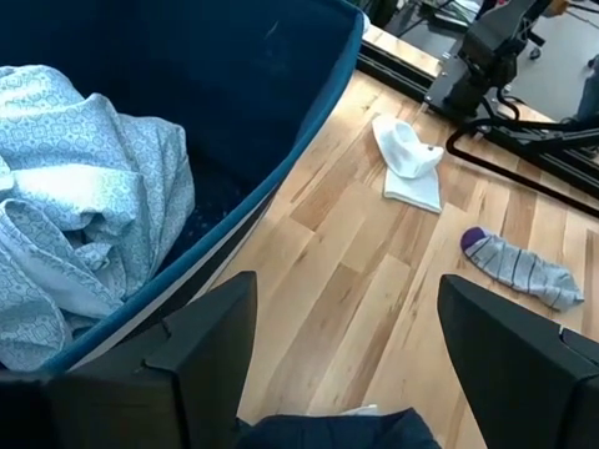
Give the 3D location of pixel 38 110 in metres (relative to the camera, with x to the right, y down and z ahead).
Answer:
(-0.174, -0.076, 0.272)

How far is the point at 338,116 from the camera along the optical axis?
0.67 m

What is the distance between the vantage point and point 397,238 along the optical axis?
53.5cm

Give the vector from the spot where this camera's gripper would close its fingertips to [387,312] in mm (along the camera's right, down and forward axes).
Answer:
(88, 82, 355)

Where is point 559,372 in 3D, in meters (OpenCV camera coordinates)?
(0.040, 0.023, 0.060)

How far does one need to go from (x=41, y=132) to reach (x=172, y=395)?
273 mm

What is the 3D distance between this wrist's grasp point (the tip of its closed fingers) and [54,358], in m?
0.09

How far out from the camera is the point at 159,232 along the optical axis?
0.33 m

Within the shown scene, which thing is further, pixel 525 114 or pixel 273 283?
pixel 525 114

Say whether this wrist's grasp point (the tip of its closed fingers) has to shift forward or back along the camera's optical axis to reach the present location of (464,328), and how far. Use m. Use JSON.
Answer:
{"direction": "back", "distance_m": 0.019}

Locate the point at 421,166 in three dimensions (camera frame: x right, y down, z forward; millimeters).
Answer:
(182, -87, 600)

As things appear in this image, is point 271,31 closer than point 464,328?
No

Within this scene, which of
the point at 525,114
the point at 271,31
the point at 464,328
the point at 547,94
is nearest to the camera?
the point at 464,328

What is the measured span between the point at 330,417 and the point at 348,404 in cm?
2.8

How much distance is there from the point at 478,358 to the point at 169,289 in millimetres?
119

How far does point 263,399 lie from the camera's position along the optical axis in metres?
0.38

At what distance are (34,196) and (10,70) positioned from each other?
107 millimetres

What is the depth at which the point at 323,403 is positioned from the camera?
1.271 feet

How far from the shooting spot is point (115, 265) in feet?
0.90

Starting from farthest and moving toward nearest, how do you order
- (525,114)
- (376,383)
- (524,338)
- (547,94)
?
(547,94) > (525,114) > (376,383) > (524,338)

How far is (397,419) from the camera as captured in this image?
1.253ft

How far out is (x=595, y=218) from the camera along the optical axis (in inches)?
26.49

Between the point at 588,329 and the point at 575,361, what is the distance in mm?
585

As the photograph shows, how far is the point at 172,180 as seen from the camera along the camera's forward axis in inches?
14.56

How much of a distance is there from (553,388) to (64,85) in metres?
0.34

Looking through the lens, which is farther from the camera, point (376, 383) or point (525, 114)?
point (525, 114)

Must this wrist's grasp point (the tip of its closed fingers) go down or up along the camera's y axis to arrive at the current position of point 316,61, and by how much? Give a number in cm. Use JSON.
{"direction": "up", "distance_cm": 15.9}
